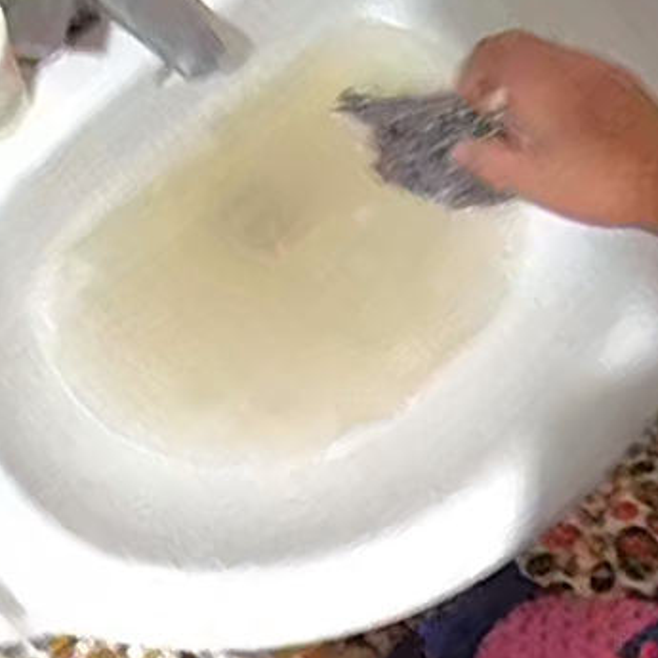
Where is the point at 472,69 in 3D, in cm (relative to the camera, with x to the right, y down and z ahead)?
(7.2, -13.1, 54.8)

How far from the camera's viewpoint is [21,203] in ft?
2.24

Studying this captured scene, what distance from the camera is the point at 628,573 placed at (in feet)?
4.37

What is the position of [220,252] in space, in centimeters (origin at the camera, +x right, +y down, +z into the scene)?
(-7.0, -4.9, 70.2)

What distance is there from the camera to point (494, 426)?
0.65 metres

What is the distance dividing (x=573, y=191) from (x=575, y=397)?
14.9 cm

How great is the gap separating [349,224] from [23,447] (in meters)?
0.24

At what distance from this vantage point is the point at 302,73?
0.70 metres

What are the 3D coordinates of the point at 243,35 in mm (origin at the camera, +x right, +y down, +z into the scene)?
(-54, -184, 675)

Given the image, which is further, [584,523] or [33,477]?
[584,523]

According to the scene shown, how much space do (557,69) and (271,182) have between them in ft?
0.75

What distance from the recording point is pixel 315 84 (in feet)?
2.31

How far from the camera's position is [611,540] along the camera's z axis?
1.34m

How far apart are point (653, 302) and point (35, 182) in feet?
1.25

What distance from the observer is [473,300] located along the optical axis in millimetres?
671

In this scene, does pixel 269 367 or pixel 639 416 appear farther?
pixel 269 367

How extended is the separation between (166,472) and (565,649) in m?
0.25

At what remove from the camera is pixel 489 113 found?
545mm

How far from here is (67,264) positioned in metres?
0.69

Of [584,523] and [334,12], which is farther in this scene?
[584,523]

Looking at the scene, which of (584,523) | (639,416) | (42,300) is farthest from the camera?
(584,523)

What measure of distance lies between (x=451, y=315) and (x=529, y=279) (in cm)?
5.3

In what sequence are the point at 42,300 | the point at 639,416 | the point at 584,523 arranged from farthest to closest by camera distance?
the point at 584,523 → the point at 42,300 → the point at 639,416
